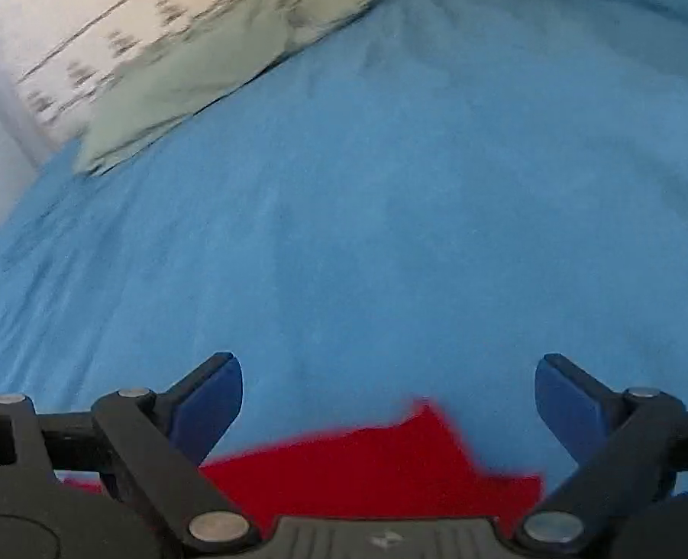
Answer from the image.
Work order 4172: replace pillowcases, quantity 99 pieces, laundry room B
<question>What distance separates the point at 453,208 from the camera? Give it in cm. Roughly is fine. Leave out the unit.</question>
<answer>33</answer>
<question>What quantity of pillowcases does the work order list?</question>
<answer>99 pieces</answer>
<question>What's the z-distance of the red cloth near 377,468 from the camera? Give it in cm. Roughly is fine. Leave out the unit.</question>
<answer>22</answer>
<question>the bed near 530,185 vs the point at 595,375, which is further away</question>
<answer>bed near 530,185</answer>
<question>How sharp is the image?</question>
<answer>It is rather soft and a little blurry, with little fine detail.</answer>
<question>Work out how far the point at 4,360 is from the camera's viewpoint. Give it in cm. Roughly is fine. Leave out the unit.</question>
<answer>53</answer>
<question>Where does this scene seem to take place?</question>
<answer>It looks like the top of a bed.</answer>
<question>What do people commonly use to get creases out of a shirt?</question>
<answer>An iron</answer>
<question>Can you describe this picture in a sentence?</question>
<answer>A robot gripper with two open fingers is over a bed with a blue cover, with a piece of red fabric close to the gripper and a pale green pillow at the upper left.</answer>
